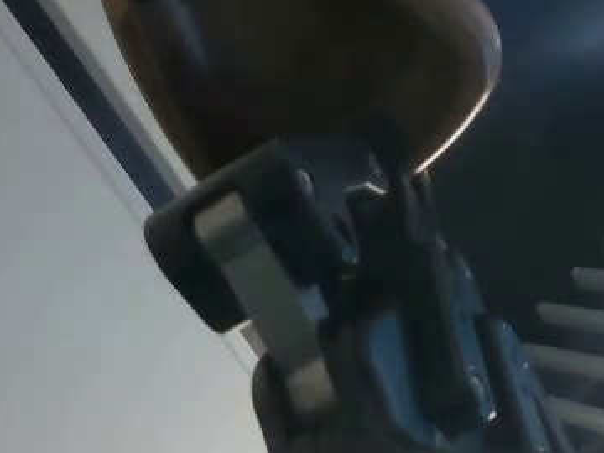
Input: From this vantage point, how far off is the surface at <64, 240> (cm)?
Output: ~135.0 cm
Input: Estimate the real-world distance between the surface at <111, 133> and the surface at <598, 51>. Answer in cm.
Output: ~275.8 cm
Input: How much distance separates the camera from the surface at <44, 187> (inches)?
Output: ~52.2 in
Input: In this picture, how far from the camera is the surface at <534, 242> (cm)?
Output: ~399.6 cm
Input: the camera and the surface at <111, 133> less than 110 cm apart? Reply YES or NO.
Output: NO
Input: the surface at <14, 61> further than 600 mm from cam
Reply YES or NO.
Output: YES
